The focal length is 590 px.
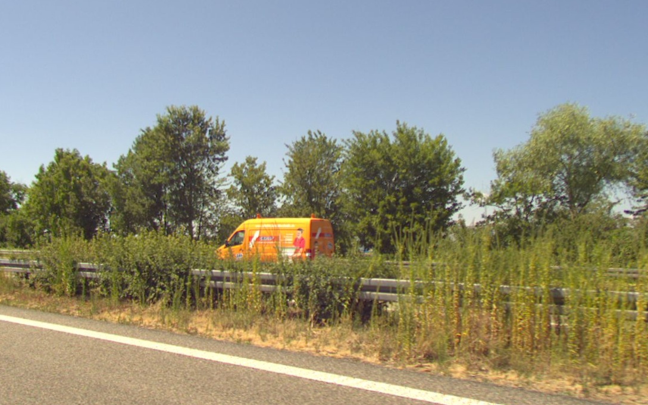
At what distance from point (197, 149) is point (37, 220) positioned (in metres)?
22.4

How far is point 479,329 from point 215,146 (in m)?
35.8

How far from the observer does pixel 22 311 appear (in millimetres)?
10841

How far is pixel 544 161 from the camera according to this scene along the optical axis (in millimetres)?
32404

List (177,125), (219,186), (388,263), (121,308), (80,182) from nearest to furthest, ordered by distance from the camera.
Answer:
(388,263), (121,308), (177,125), (219,186), (80,182)

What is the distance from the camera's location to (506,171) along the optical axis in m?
33.8

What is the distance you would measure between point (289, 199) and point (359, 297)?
30733 mm

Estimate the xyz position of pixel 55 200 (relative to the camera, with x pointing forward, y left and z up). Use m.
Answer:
(51.83, 24.59, 0.23)

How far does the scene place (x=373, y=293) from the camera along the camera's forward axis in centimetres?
854

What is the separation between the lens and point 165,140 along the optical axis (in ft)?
134

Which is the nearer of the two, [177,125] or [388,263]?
[388,263]

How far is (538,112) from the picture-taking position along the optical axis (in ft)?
120

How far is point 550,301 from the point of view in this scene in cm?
703

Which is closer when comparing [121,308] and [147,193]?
[121,308]

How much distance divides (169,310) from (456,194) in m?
24.1

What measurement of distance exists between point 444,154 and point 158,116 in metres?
19.9

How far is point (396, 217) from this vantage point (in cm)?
3266

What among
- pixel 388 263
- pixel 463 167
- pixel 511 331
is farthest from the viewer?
pixel 463 167

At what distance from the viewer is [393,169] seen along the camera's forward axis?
3319 centimetres

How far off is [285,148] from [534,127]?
14.6m

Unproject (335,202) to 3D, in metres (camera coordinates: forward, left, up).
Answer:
(36.72, -0.62, -0.02)

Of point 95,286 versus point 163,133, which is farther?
point 163,133

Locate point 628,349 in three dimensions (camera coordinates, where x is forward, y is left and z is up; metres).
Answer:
(6.09, -2.88, -1.39)
